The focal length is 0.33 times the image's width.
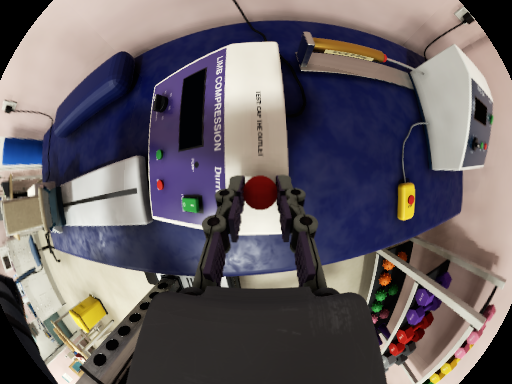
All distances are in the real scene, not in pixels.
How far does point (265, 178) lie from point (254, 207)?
0.026m

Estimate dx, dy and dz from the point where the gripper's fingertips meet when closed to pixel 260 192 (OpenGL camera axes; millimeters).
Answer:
(0, 4, 0)

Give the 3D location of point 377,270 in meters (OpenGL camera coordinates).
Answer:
(0.647, -0.418, -0.664)

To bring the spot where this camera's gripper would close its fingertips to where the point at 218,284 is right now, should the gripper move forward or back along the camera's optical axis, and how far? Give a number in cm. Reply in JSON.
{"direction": "back", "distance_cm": 6.4}

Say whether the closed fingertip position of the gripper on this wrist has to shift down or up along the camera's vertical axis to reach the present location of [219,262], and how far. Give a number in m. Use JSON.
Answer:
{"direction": "down", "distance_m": 0.034}

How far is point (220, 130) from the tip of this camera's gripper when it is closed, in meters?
0.104

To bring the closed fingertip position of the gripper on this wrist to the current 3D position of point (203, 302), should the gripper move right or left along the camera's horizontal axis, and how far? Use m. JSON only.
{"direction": "left", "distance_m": 0.020}

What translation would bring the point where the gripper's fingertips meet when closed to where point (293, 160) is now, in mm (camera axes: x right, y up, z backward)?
(69, 65, -175)

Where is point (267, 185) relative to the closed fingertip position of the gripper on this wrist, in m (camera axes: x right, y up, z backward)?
(0.006, 0.009, 0.001)

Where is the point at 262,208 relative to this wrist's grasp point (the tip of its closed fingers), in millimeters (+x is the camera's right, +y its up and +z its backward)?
(2, -10, -1)

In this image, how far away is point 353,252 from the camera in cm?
32.9

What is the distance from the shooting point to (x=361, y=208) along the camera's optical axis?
31.9cm

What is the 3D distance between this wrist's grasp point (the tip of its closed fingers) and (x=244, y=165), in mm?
63

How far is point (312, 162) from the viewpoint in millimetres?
314

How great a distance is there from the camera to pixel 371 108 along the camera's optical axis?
29.5cm

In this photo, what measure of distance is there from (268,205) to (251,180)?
0.025 meters

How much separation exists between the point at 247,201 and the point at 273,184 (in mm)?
26

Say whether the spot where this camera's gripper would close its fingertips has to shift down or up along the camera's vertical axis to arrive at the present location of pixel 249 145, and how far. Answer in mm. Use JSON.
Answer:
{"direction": "up", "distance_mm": 57}

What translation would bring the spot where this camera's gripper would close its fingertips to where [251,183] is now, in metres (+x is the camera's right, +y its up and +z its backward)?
(-0.007, 0.011, 0.001)

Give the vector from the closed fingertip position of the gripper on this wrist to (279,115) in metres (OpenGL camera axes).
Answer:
(0.024, 0.094, -0.043)
